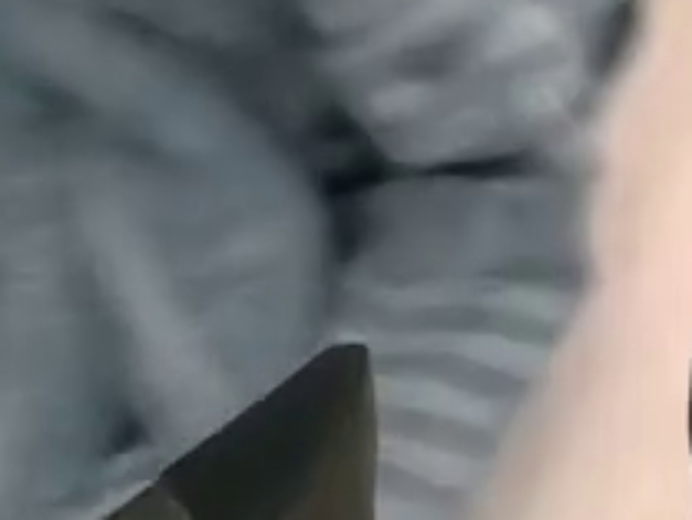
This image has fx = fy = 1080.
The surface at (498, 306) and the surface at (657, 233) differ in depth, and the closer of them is the surface at (498, 306).
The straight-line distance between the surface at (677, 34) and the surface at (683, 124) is 0.05 m.
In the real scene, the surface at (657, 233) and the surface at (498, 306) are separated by 0.13 m, point to point.
